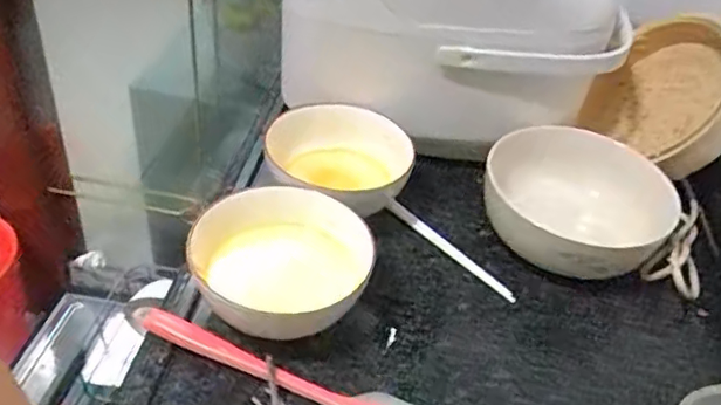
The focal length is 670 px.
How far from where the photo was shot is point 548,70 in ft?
2.214

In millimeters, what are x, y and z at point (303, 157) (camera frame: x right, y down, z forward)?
(-62, -49, 731)

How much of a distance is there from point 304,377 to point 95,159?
3.197 feet

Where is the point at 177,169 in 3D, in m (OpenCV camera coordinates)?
(-0.356, -0.065, 1.301)

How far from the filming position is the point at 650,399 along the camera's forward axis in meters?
0.559

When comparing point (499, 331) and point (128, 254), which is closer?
point (499, 331)

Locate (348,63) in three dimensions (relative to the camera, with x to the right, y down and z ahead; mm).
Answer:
(-13, -145, 700)

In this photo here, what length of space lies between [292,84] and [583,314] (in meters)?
0.403

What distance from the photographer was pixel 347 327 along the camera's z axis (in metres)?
0.585

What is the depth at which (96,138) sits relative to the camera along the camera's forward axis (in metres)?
1.340

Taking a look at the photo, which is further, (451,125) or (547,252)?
(451,125)

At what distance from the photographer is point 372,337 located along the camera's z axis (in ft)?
1.910

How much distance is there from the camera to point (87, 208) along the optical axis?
1.370 metres

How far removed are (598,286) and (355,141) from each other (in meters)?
0.286

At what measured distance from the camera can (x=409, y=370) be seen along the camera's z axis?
22.17 inches

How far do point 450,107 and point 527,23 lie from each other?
11.4 centimetres

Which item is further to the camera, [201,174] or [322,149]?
[201,174]

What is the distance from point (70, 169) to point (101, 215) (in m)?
0.111

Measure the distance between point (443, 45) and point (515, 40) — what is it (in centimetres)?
7.2

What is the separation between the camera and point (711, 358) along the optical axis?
59.1cm

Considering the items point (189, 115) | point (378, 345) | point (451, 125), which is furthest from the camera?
point (189, 115)

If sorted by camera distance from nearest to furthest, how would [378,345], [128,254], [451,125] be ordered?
[378,345], [451,125], [128,254]

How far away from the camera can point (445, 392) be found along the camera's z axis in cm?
54.9
